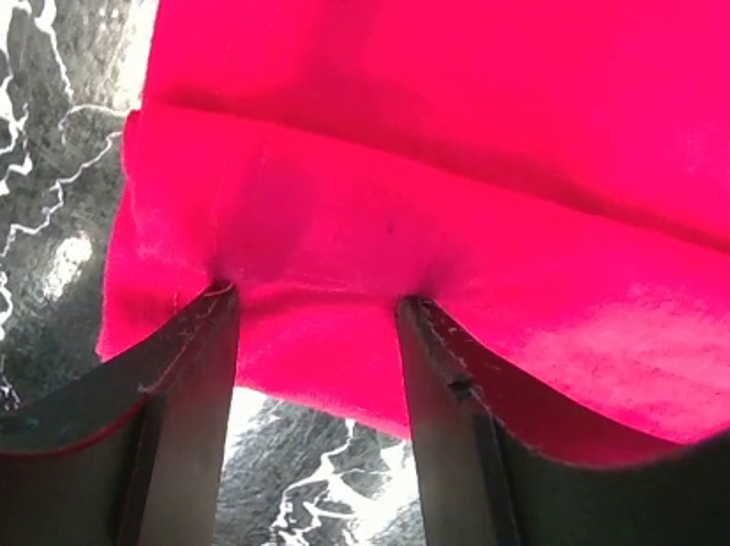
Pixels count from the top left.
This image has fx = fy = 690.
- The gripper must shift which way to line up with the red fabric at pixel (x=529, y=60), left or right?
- right
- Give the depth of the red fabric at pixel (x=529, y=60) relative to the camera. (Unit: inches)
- approximately 4.7 inches
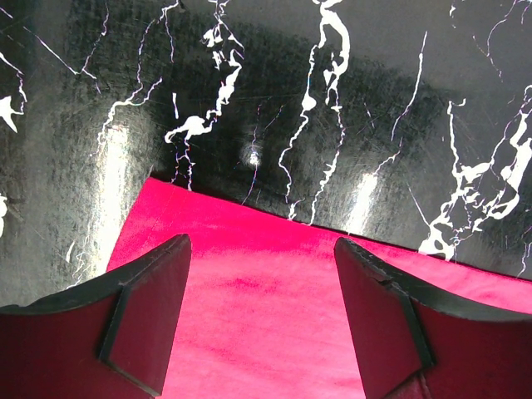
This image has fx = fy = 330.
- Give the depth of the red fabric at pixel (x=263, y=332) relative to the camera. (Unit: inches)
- approximately 8.0 inches
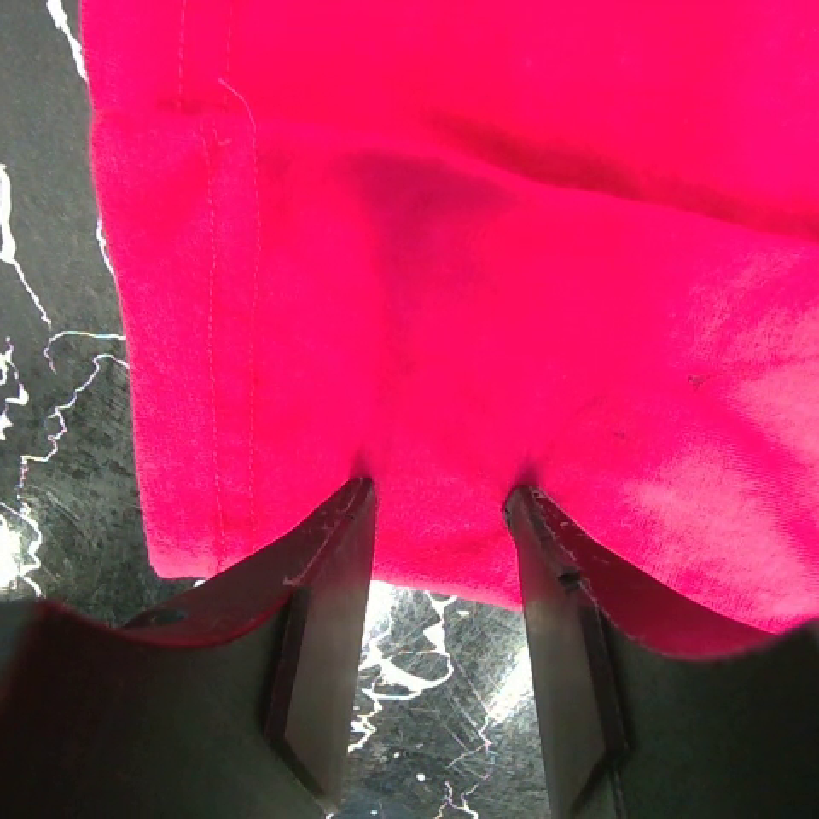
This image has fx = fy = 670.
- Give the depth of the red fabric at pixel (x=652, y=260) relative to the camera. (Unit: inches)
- approximately 4.7 inches
